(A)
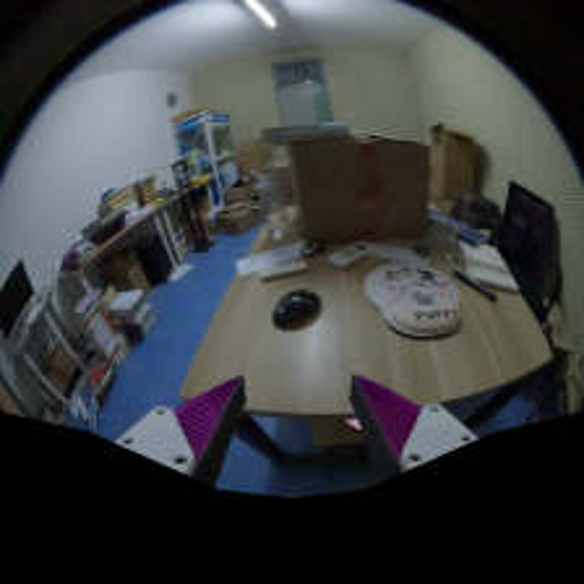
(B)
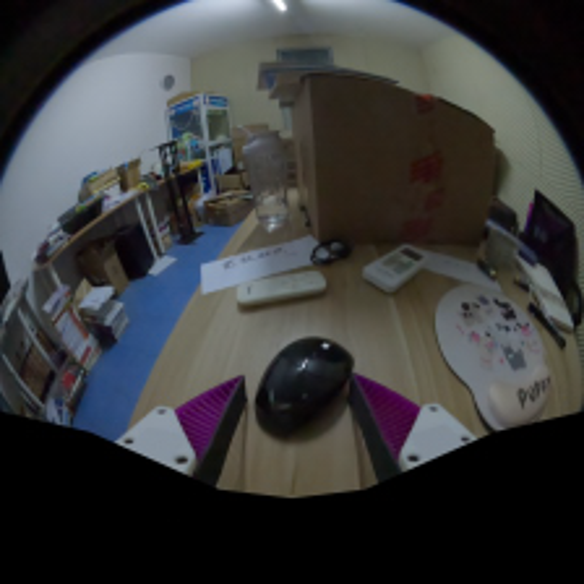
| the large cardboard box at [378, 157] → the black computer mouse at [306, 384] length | 343 millimeters. |
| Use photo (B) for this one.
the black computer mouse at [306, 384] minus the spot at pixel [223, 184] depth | -2644 millimeters. |
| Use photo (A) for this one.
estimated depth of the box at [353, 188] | 570 millimeters. |
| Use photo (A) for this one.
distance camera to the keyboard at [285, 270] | 575 millimeters. |
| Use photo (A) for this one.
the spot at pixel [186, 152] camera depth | 2822 millimeters. |
